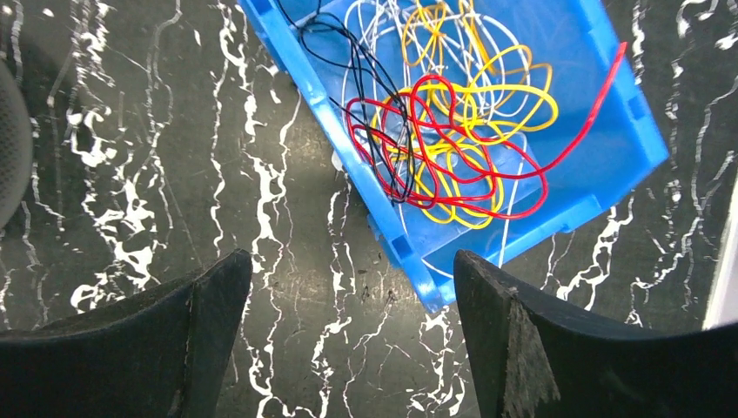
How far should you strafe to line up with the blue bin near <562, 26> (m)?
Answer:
Right: 0.115 meters
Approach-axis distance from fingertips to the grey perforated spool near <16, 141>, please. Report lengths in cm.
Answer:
Roughly 13.4 centimeters
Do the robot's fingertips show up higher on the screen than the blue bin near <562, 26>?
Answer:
No
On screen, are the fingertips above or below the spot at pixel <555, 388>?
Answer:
Above
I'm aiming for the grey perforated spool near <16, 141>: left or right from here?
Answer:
Left
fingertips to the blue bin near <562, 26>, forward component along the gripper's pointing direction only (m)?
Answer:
Roughly 0.125 meters
